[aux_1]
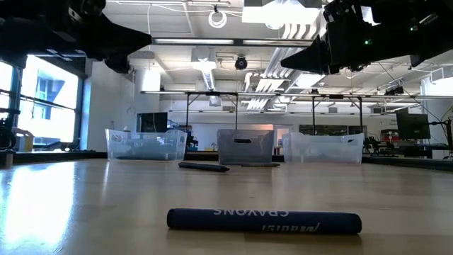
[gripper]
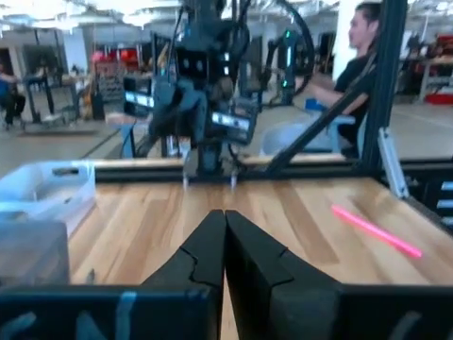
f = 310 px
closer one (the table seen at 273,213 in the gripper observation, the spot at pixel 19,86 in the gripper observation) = the table seen at 273,213 in the gripper observation
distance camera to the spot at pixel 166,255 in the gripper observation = 17.1 inches
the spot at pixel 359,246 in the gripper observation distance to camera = 18.0 inches
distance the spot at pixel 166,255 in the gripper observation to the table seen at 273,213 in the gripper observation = 8.5 inches
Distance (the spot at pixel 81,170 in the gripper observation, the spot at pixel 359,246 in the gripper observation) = 20.3 inches
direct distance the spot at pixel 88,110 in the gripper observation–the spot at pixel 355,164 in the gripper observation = 184.0 inches
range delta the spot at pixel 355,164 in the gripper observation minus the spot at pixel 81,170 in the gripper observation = 5.0 inches
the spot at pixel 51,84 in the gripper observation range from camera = 173.9 inches
